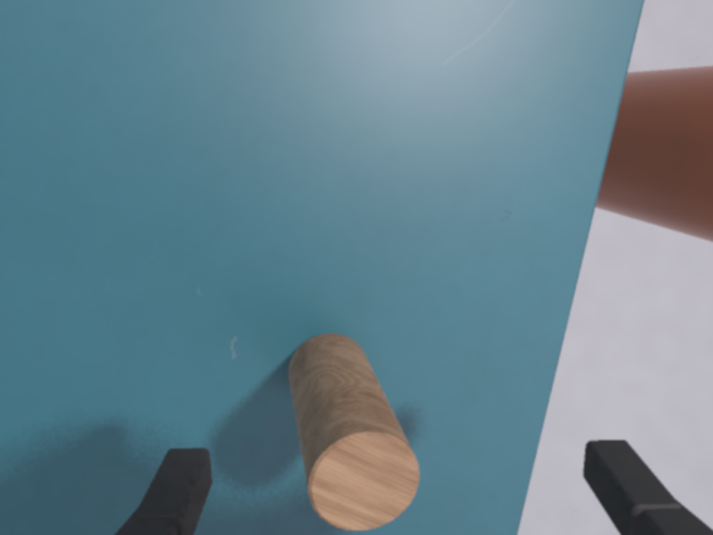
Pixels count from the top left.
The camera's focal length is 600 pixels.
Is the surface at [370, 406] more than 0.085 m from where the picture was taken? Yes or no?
Yes

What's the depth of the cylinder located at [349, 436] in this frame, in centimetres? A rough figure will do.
About 14 cm from the camera.

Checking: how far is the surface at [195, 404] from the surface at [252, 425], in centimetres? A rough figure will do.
It comes to 2 cm.

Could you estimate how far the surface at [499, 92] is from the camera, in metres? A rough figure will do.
Estimated at 0.19 m.

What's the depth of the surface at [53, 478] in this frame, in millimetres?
Estimated at 198 mm.

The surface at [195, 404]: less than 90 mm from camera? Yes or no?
No

